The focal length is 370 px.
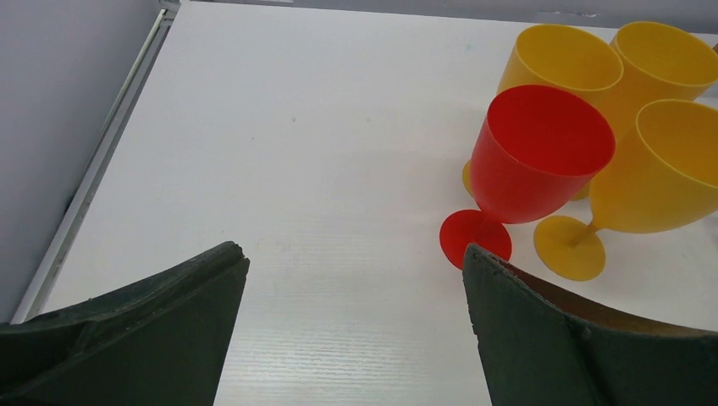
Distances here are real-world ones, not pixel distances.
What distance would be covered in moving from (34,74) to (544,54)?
1.594 ft

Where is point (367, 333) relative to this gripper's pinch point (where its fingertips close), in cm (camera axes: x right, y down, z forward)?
(0.7, 9.5, 17.4)

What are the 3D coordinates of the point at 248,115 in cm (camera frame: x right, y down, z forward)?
(-14.2, -11.3, 45.0)

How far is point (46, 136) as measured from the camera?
37.8 centimetres

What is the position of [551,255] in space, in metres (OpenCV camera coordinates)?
(0.192, 0.050, 0.374)

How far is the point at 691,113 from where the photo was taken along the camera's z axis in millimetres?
264

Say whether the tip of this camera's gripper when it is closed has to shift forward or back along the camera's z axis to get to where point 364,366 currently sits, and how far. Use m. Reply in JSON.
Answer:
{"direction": "forward", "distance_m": 0.159}

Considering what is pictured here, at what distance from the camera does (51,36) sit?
38.3 cm

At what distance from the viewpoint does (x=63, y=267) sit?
338mm

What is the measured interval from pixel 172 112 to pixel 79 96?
0.339ft

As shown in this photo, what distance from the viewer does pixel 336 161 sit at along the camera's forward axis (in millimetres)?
422

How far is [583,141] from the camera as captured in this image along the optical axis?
25.6 cm

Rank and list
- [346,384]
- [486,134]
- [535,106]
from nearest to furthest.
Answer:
[486,134], [535,106], [346,384]

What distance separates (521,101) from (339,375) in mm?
259

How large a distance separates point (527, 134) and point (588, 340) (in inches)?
9.73

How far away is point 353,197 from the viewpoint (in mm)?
398

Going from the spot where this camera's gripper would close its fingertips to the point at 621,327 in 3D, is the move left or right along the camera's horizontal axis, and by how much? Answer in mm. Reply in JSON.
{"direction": "right", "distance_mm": 51}

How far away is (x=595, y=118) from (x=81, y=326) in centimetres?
29.0

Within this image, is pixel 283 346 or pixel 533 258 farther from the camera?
pixel 533 258

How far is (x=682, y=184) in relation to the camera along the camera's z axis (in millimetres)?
230

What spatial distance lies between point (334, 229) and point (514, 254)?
18.6 centimetres

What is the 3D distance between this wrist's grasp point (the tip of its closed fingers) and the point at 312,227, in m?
0.231

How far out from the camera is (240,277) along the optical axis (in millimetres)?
143

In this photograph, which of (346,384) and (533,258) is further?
(533,258)

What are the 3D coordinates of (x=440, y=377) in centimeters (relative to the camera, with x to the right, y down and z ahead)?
(6.5, 14.4, 30.9)

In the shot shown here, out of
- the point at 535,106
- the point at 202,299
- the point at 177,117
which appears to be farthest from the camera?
the point at 177,117

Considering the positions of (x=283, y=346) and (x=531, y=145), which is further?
(x=283, y=346)
